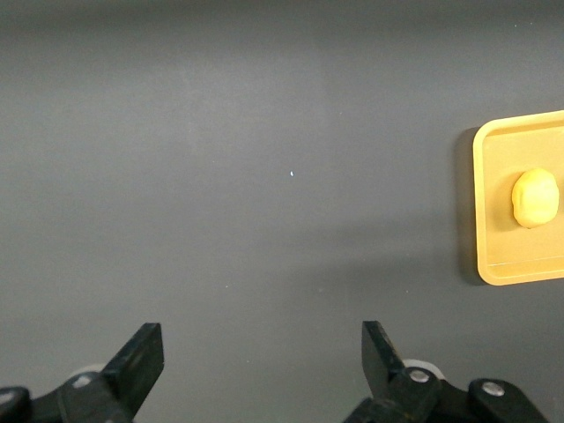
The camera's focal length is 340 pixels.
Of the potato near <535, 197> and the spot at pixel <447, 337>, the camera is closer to the potato near <535, 197>.
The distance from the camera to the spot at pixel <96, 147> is 55 cm.
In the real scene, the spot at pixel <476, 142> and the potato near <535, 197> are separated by 12 cm, point to point.
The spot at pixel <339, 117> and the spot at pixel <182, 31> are 27 cm apart.
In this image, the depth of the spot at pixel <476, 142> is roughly 51 cm.
